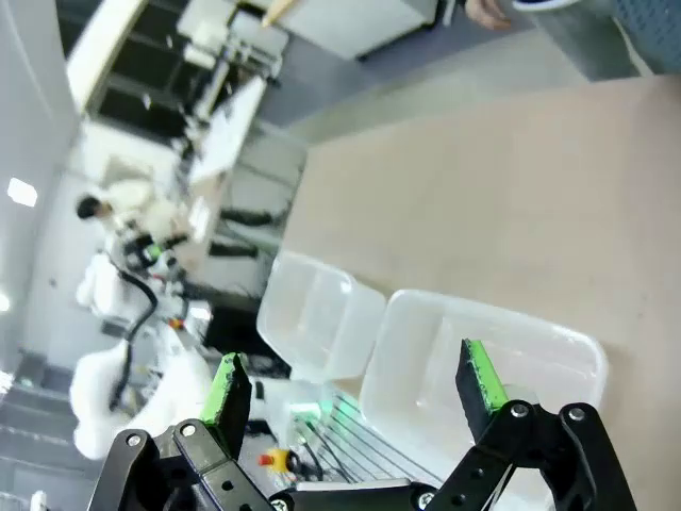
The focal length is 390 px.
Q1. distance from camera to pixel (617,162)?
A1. Approximately 421 millimetres

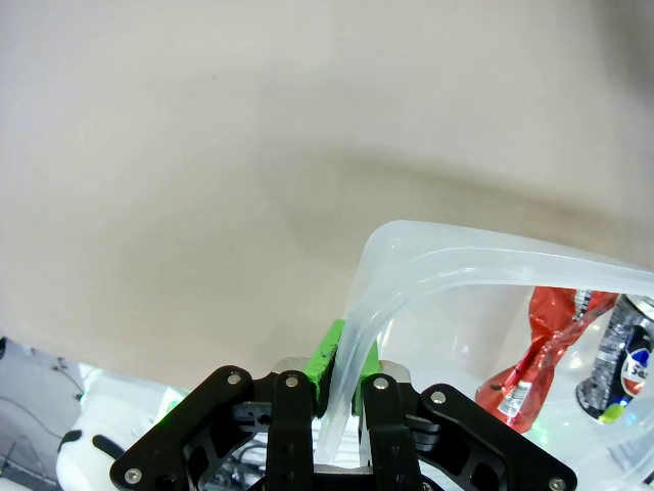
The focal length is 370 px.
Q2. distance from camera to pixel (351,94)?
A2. Approximately 309 millimetres

